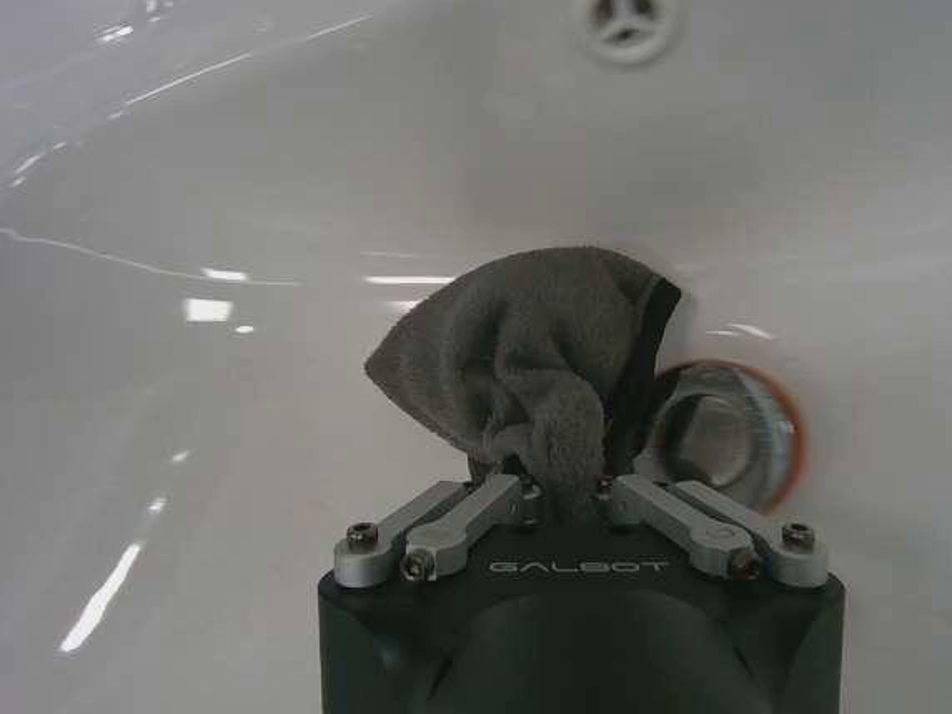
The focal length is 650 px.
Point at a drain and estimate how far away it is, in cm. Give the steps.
Pixel: (626, 7)
Edge pixels: (576, 15), (676, 15)
Span in pixels = 676 − 576 = 100 px
Actual span ≈ 2.9 cm
Distance = focal length × actual span ÷ span in pixels = 650 × 2.9 ÷ 100 = 18.9 cm
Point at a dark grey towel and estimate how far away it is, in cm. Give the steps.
Pixel: (526, 360)
Edge pixels: (466, 453), (614, 253)
Span in pixels = √((614 − 466)² + (453 − 253)²) = 249 px
Actual span ≈ 8.3 cm
Distance = focal length × actual span ÷ span in pixels = 650 × 8.3 ÷ 249 = 21.7 cm
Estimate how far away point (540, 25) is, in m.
0.20
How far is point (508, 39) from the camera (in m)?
0.20
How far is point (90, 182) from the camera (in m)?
0.26
